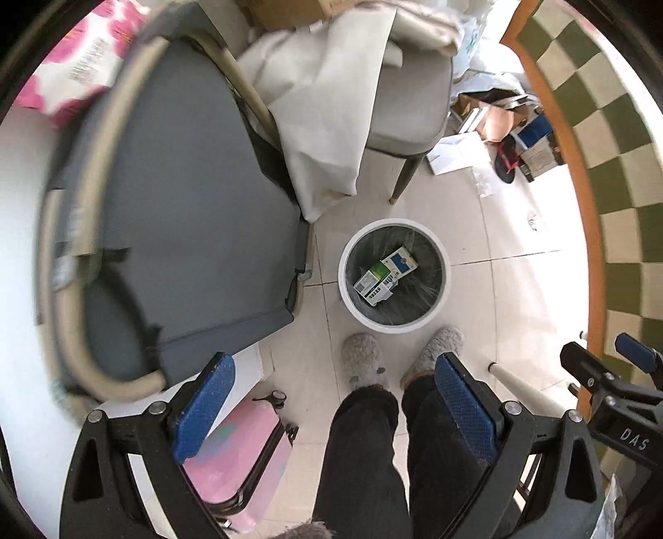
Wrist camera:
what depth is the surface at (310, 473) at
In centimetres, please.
73.2 centimetres
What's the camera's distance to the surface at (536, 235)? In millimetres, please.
597 millimetres
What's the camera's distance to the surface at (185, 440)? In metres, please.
0.059 metres
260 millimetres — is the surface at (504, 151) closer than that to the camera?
no
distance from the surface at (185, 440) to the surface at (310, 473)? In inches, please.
37.0 inches
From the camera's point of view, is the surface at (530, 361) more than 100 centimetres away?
no
